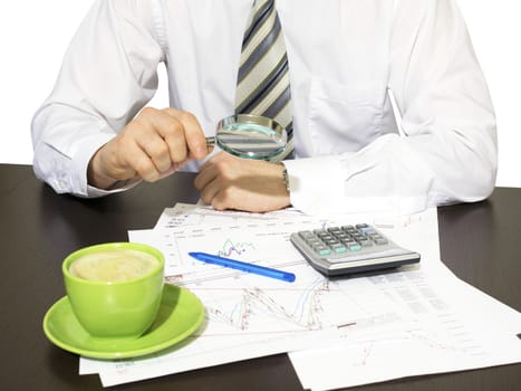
How wide is the green coffee cup at (x=115, y=288) from the gripper's point of view?
87 millimeters
What's the depth of the magnifying glass at (x=250, y=136) in this frame?
1260 millimeters
How much does the green saucer at (x=153, y=341) measure along its longest side?
143 millimeters
i need the depth for the calculator at (x=350, y=249)
1151 millimeters
How far is the green coffee cup at (x=115, y=288) away from the magnifying glass at (x=250, y=136)?
355 millimeters
